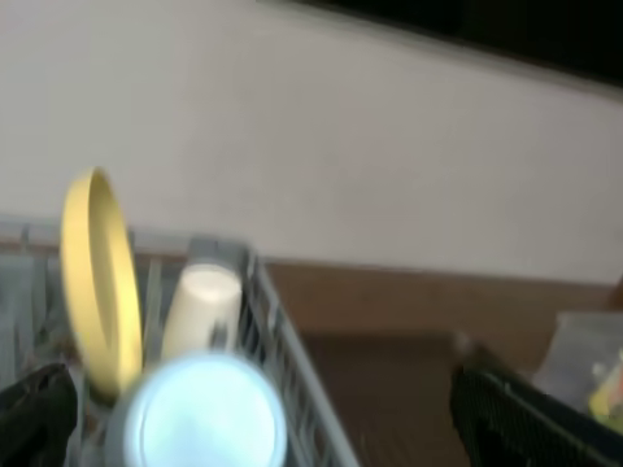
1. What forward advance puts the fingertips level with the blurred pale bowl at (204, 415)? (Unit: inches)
4.0 in
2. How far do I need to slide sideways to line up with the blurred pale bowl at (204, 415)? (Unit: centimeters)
3.1 cm to the left
